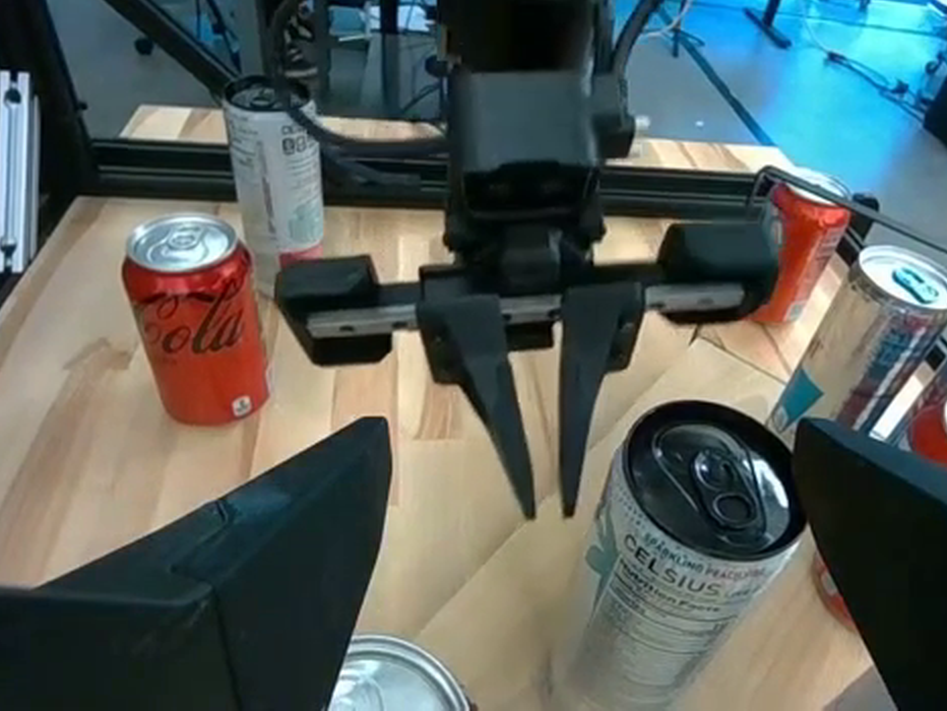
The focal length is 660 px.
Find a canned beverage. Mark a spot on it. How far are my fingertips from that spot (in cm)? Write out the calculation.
Where the fingertips would meet: pixel (610, 452), depth ≈ 10.9 cm
Canned beverage: pixel (691, 539), depth ≈ 17.2 cm
Ahead = object depth - fingertip depth = 17.2 - 10.9 = 6.3 cm
Right of the fingertips ≈ 2.7 cm
Down from the fingertips ≈ 3.4 cm
Total distance = sqrt(ahead^2 + right^2 + down^2) = sqrt(6.3^2 + 2.7^2 + 3.4^2) = 7.7 cm
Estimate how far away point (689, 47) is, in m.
3.746
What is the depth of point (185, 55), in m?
0.512
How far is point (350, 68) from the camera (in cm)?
268.2
